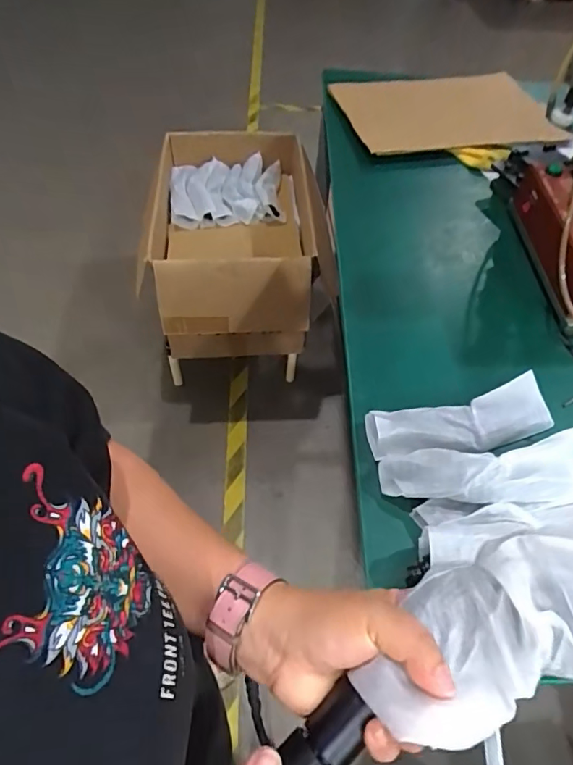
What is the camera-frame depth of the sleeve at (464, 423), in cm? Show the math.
Edges: (370, 448), (545, 402)
Physical size across the view ≈ 26.0 cm
Size in pixels = √((545 - 370)² + (448 - 402)²) = 181 px
Focal length ≈ 500 px
Depth = focal length · physical size / size in pixels = 500 · 26.0 / 181 = 71.8 cm
